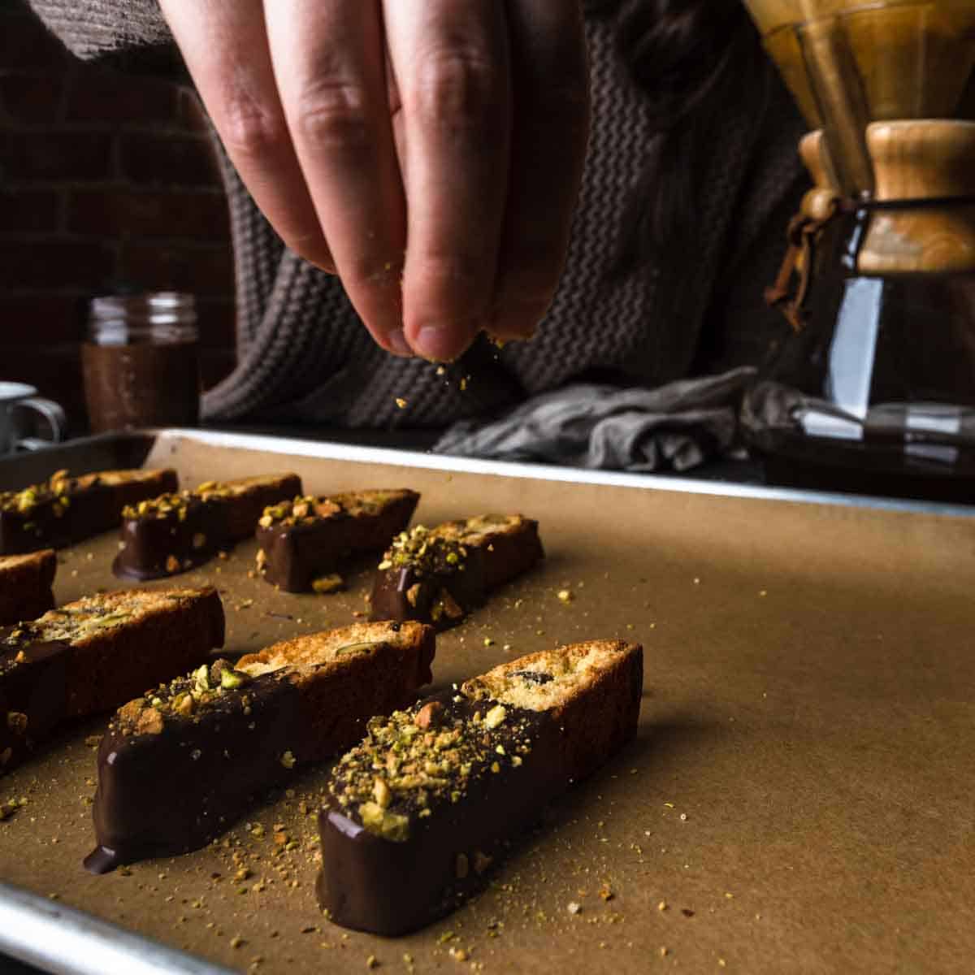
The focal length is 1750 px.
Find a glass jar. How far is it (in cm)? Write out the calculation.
Position in the image: (141, 361)
Opposite edges: (136, 427), (148, 293)
Span in pixels = √((148 - 136)² + (427 - 293)²) = 135 px
True span ≈ 9.5 cm
Distance = focal length · true span / span in pixels = 1750 · 9.5 / 135 = 123.1 cm
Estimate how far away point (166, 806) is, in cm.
63.8
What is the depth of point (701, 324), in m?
1.508
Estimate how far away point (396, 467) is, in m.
1.049
